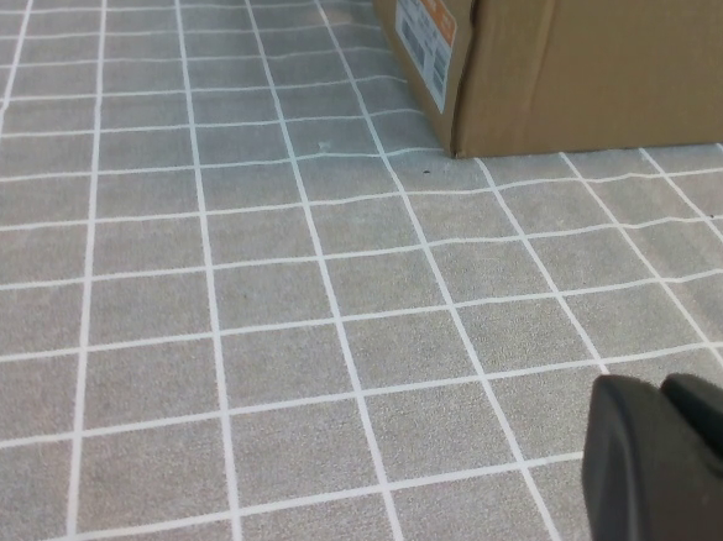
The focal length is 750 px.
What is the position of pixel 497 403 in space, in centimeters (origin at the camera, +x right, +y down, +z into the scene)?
(5.0, 4.9, 27.6)

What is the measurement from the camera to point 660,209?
375 millimetres

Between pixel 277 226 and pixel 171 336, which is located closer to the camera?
pixel 171 336

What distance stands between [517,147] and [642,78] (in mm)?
69

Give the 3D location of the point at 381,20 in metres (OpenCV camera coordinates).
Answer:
(0.013, -0.170, 0.514)

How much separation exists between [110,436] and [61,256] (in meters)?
0.10

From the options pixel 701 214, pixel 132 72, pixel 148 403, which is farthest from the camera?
pixel 132 72

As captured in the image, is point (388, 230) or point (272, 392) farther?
point (388, 230)

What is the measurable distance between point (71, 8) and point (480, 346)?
1.274 feet

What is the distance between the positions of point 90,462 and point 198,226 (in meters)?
0.13

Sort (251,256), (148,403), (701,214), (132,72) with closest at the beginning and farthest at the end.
(148,403) < (251,256) < (701,214) < (132,72)

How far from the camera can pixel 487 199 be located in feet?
1.23

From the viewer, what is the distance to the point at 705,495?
3.00 inches

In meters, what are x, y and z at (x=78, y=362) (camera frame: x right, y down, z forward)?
(-0.105, 0.034, 0.280)

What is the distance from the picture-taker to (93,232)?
1.109 ft

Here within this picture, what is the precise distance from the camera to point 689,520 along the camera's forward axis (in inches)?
2.78

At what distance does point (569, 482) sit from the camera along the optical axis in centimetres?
25.2

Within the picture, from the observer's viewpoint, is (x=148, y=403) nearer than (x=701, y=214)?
Yes

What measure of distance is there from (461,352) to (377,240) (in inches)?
2.97

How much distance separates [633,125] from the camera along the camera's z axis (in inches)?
15.85

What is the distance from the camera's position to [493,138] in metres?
0.39

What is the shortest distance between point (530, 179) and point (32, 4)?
14.26 inches

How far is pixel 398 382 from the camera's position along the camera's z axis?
281 millimetres
